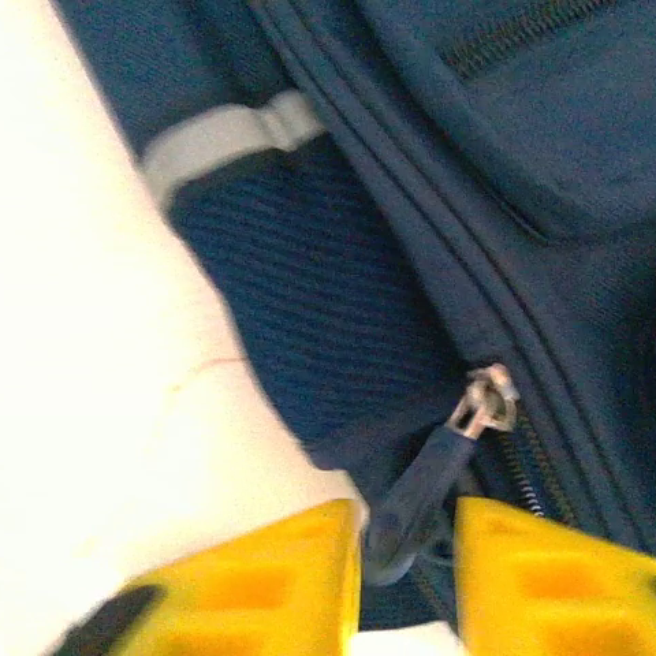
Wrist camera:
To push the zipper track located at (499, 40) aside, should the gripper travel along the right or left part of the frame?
right
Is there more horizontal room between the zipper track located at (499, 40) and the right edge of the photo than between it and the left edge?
no
